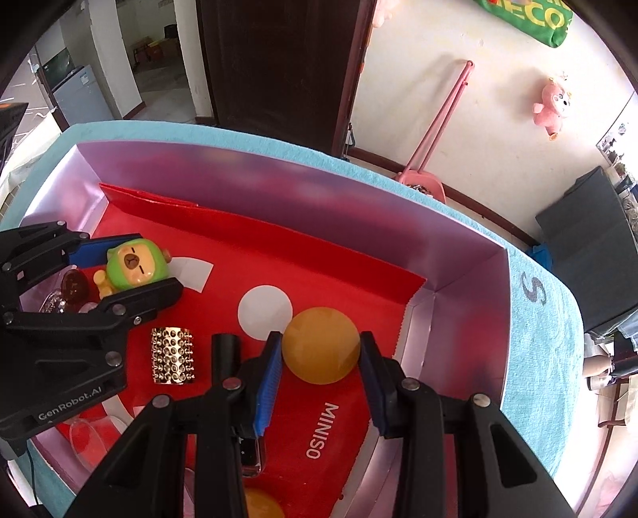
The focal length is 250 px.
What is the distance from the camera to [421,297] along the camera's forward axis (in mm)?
141

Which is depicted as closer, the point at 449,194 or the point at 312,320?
the point at 312,320

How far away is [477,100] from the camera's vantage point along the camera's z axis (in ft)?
1.95

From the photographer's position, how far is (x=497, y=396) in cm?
6.4

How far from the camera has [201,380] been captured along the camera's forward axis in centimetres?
11.6

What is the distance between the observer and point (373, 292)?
0.13m

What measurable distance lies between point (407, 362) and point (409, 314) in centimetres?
2.8

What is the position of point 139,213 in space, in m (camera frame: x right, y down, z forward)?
(-0.133, -0.047, 0.140)

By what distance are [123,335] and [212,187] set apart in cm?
8.5

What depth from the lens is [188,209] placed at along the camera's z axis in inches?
4.87

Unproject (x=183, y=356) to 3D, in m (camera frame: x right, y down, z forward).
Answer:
(-0.069, 0.041, 0.106)

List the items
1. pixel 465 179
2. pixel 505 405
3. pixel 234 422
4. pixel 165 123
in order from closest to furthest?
pixel 234 422 → pixel 505 405 → pixel 165 123 → pixel 465 179

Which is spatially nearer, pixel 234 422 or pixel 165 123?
pixel 234 422

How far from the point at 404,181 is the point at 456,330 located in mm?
1060

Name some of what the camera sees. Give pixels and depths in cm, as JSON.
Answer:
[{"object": "ball", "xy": [321, 345], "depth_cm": 10.6}]

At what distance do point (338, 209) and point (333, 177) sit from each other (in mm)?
17

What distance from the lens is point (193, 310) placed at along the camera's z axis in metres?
0.13

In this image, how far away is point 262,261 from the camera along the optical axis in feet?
0.45
